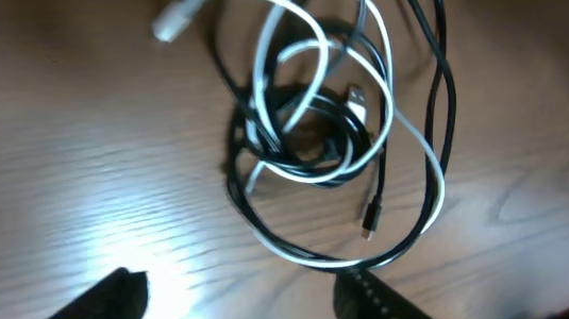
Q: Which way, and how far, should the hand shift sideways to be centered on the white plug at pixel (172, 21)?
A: left: 3.4 centimetres
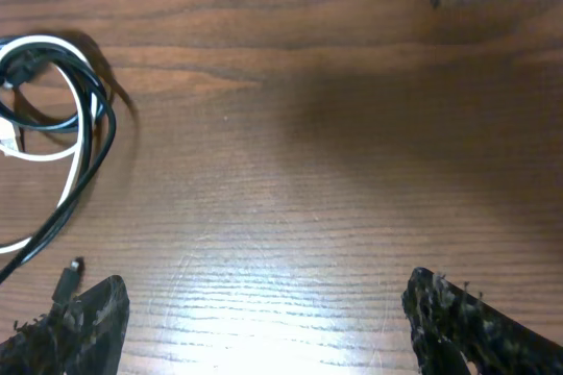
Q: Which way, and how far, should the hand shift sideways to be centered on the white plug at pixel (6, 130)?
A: left: 17.2 centimetres
